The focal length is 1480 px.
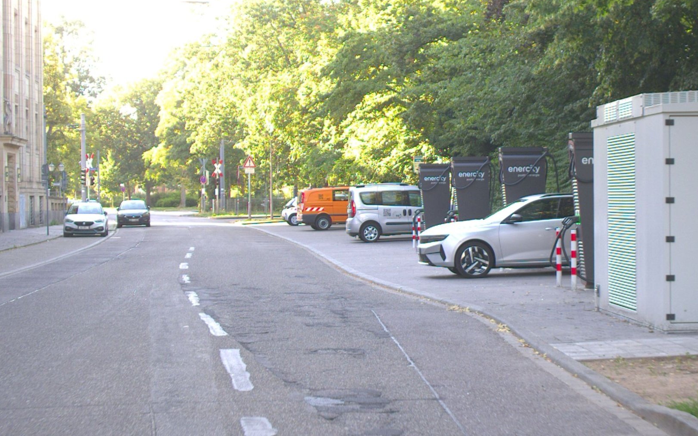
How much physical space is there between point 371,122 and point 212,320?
47.3 meters

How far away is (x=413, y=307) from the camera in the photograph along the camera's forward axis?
788 inches

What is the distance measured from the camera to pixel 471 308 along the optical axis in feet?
65.2

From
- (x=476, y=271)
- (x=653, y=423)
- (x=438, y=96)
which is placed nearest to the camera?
(x=653, y=423)

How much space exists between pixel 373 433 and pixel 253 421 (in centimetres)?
92

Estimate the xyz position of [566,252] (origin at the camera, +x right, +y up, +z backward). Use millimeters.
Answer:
(3847, -610, -26116)

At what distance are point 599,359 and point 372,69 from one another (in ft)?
154

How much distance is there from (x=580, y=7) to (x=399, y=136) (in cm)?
3774

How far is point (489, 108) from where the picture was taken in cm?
4277

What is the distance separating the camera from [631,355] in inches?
528

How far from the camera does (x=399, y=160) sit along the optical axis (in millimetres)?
67519

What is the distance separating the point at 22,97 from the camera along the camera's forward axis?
6609cm

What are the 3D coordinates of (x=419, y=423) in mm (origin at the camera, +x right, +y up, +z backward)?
(470, -1347, -9769)

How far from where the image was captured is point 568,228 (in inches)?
1026

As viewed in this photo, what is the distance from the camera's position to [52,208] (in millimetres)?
76045

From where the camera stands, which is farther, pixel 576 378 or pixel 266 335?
pixel 266 335

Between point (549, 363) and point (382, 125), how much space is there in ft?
171

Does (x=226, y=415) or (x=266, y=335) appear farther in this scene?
(x=266, y=335)

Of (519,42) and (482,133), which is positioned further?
(482,133)

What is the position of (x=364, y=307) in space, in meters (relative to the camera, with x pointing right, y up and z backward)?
(0.21, -1.21, -20.11)

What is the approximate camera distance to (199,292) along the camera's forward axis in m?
22.8

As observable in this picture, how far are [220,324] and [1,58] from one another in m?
45.8

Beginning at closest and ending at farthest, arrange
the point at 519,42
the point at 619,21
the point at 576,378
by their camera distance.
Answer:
the point at 576,378 < the point at 619,21 < the point at 519,42
